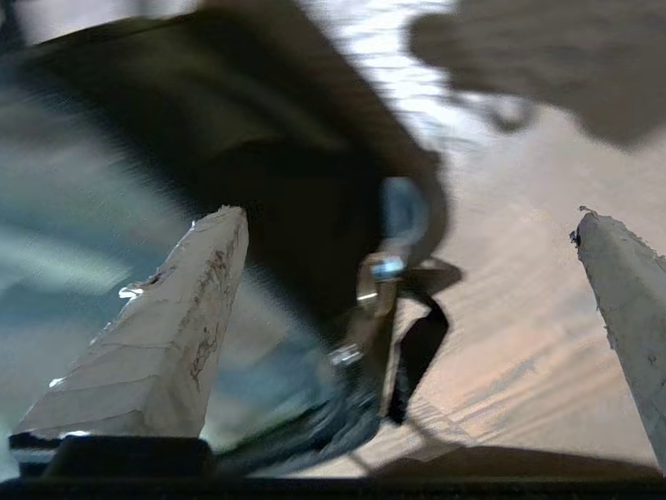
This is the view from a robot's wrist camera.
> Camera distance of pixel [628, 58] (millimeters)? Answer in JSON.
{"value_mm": 248}
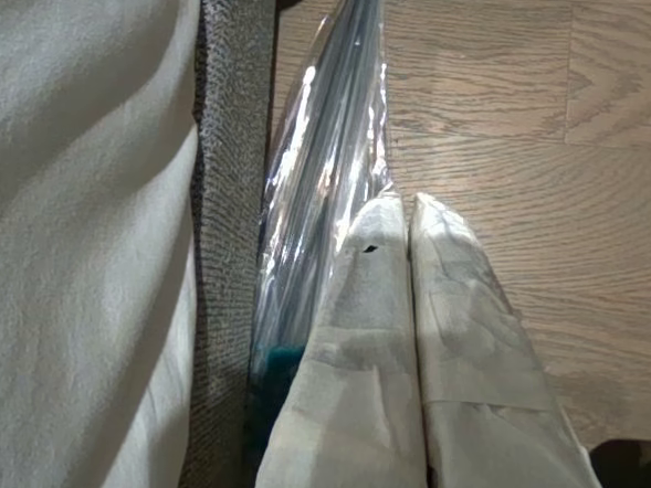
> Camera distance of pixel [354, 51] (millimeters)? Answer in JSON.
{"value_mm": 625}
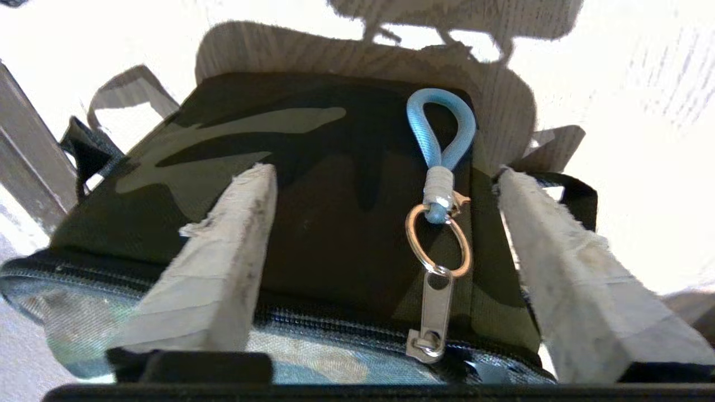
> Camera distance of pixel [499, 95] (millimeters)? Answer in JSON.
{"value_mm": 231}
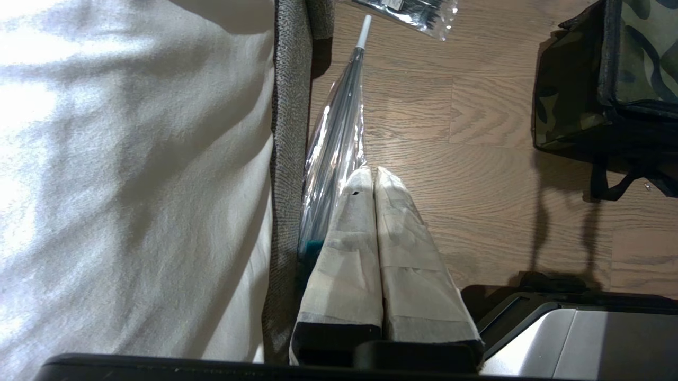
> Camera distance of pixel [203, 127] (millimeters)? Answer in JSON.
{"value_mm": 171}
